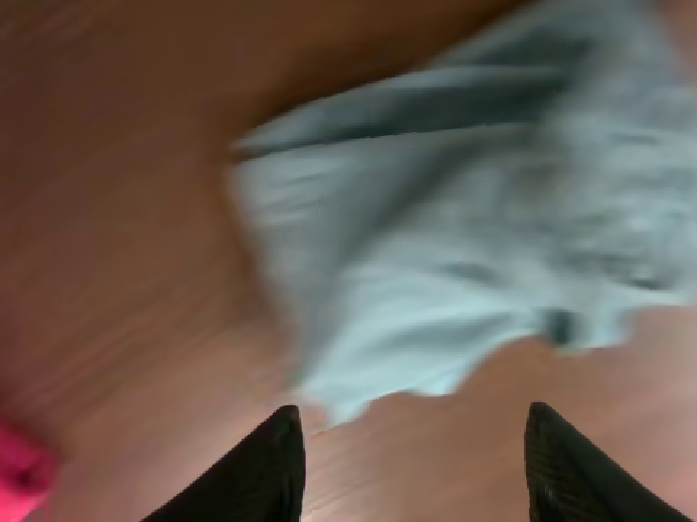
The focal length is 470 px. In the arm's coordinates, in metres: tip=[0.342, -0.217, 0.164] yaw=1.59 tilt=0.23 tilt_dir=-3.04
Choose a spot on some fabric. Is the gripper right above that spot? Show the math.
Fabric: pixel (463, 226)
Spot straight below the gripper: (422, 262)
Offset right in the image ≈ 0.022 m
Offset up in the image ≈ 0.017 m
Image right, in the arm's axes = (cos(yaw), sin(yaw)) = (cos(1.59), sin(1.59)) = (-0.019, 1.000)
Image up, in the arm's axes = (-sin(yaw), cos(yaw)) = (-1.000, -0.019)
Move = offset right × image right + offset up × image up = 0.022 × (-0.019, 1.000) + 0.017 × (-1.000, -0.019) = (-0.017, 0.022) m
Target = tip + move = (0.342, -0.217) + (-0.017, 0.022) = (0.325, -0.195) m
Distance to move = √((-0.017)² + 0.022²) = 0.028 m
Lined up (within 0.02 m)? 0.028 ≥ 0.02, so no
